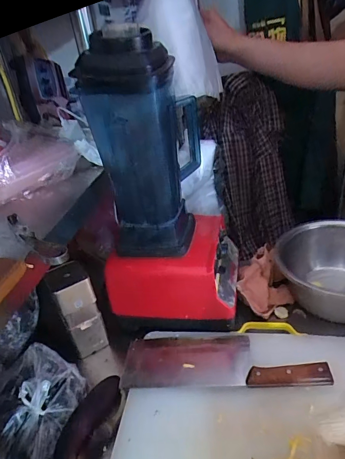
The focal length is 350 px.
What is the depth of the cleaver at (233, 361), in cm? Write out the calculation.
Endpoints: (124, 364), (328, 362)
Real size ≈ 32.4 cm
Apparent size = √((328 - 124)² + (364 - 362)²) = 204 px
Depth = focal length · real size / apparent size = 350 · 32.4 / 204 = 55.6 cm
